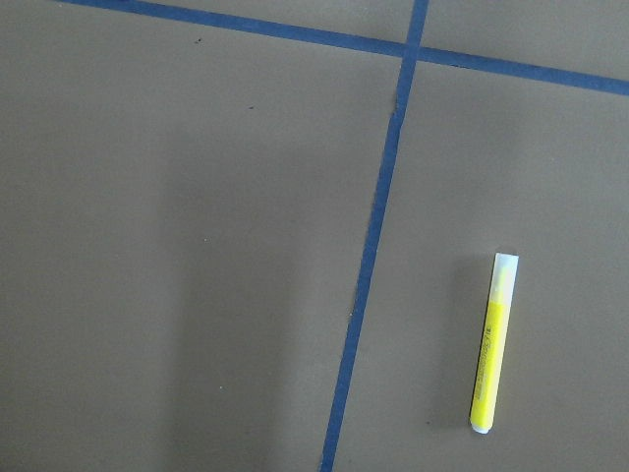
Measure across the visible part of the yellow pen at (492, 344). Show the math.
Real size ~ 13.4 cm
Endpoints: (479, 431), (507, 254)
Size in pixels = sqrt((507 - 479)**2 + (431 - 254)**2) = 179 px
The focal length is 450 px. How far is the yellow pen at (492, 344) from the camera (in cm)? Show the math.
Distance from the camera = focal length * real size / size in pixels = 450 * 13.4 / 179 = 33.7 cm
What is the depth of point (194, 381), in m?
0.359
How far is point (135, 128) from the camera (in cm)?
35.3
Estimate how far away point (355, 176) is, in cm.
34.1
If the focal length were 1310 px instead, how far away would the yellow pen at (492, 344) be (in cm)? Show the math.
Distance from the camera = focal length * real size / size in pixels = 1310 * 13.4 / 179 = 98.1 cm
